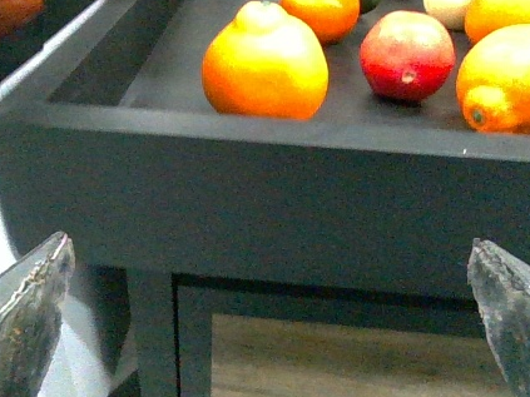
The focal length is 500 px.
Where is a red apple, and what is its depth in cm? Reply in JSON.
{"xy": [409, 49], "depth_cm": 37.4}
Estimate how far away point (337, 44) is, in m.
0.532
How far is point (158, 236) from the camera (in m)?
0.237
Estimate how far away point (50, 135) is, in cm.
21.9
